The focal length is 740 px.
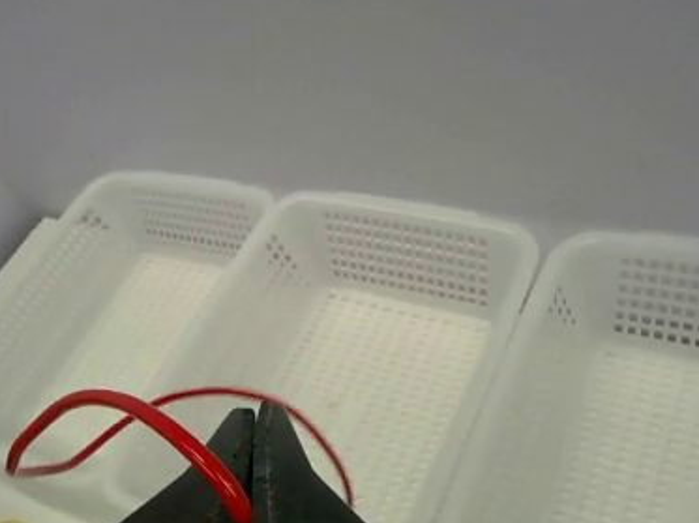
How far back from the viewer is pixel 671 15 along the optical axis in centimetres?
45.6

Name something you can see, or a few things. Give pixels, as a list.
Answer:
- red cable (98,398)

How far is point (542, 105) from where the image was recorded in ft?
1.784

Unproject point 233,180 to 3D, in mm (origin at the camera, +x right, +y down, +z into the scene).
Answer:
(-122, -83, 774)

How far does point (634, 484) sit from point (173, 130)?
52.9 centimetres

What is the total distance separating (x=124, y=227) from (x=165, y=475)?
0.352 m

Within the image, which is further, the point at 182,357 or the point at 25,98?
the point at 25,98

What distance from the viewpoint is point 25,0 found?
2.243ft

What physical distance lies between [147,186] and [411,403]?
386 millimetres

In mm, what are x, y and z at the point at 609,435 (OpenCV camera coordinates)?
(206, 139, 596)

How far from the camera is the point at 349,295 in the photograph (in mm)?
760

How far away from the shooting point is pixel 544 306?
0.580 metres

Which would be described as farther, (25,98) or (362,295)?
(25,98)

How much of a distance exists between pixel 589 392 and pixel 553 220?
14.6 cm

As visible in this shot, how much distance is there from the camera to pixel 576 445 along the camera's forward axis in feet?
1.958

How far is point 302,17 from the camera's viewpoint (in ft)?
1.864

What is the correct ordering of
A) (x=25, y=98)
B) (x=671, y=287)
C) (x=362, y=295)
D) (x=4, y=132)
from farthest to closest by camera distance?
(x=4, y=132)
(x=25, y=98)
(x=362, y=295)
(x=671, y=287)

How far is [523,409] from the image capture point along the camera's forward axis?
557 millimetres
